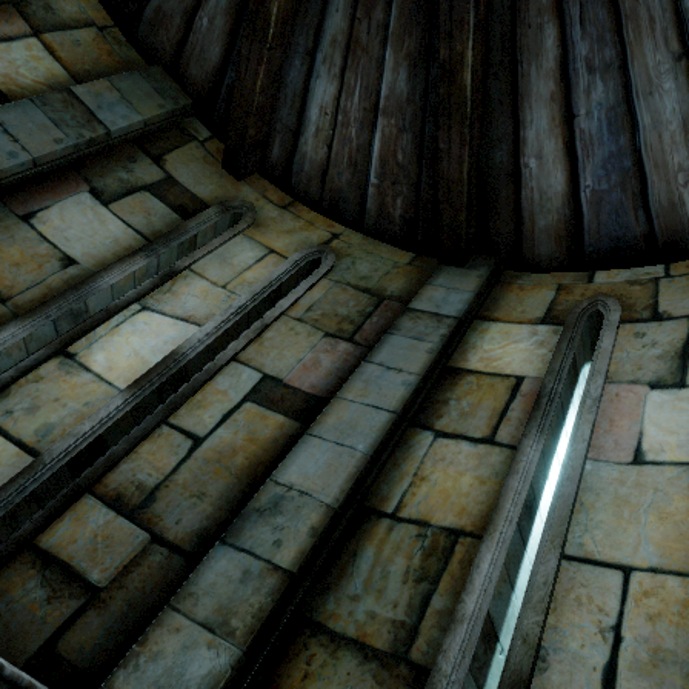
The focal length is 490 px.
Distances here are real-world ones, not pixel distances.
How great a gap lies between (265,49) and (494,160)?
6.75ft

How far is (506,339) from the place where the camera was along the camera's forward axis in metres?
3.61

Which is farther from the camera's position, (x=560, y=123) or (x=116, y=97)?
(x=116, y=97)

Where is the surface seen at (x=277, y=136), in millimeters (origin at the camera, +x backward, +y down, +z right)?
(-4909, -2008, -623)

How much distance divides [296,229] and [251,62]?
143cm

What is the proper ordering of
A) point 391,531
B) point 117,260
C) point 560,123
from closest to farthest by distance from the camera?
point 391,531
point 560,123
point 117,260

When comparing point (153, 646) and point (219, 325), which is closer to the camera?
point (153, 646)

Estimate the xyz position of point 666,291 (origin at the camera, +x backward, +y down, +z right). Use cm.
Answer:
(-336, -38, 233)

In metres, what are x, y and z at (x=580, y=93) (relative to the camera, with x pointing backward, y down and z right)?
(-3.35, -1.75, 1.65)

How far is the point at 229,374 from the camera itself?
3.60 m

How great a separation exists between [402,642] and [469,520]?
66 centimetres

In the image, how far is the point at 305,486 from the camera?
270 cm

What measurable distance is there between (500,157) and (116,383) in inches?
130

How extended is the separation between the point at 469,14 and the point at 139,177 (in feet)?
10.1

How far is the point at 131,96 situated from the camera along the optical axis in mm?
4835

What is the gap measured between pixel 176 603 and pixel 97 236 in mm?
3031

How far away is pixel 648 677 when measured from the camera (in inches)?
61.7

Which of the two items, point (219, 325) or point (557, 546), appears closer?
point (557, 546)

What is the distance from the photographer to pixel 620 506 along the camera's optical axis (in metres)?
2.15

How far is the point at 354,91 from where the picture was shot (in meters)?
4.23

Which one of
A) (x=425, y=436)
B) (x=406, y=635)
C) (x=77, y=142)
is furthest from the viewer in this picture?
(x=77, y=142)

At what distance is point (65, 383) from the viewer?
3.38m

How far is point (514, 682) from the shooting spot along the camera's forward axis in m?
1.72
